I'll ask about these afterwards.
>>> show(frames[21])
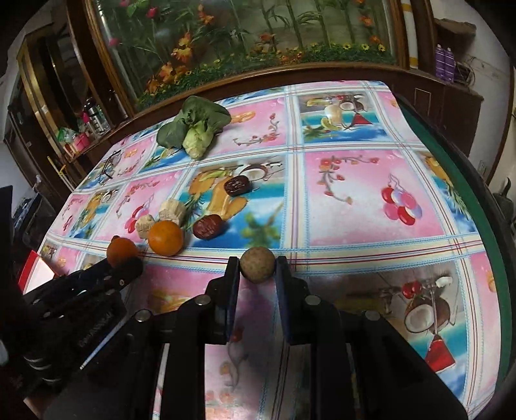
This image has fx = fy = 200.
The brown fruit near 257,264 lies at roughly 4.1 in from the camera.
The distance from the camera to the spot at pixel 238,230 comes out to 6.2 in.
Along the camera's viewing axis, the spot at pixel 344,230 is 5.3 in out.
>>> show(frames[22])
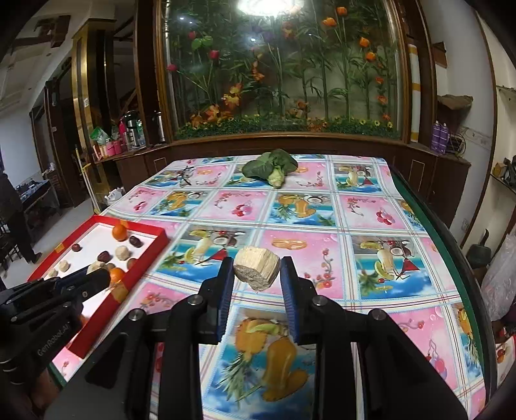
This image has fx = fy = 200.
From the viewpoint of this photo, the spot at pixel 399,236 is 10.4 in away.
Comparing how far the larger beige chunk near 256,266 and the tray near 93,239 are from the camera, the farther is the tray.
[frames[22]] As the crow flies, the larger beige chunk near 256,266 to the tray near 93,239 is 16.0 in.
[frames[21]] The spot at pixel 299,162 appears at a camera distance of 7.9 in.
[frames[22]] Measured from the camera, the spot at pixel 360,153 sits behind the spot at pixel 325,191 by 25.7 in.
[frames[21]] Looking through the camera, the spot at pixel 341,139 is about 8.4 in away.
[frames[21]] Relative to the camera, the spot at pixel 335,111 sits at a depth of 9.7 in.
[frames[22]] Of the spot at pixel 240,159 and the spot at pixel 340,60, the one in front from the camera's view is the spot at pixel 240,159.
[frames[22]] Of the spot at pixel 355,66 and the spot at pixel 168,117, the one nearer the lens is the spot at pixel 355,66.
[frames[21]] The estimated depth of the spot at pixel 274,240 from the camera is 5.7 in.
